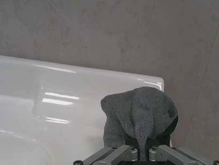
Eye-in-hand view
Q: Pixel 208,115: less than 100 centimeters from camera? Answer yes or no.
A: yes
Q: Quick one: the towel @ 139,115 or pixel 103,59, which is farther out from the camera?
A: It would be pixel 103,59.
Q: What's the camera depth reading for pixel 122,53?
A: Pixel 122,53 sits about 37.7 centimeters away.
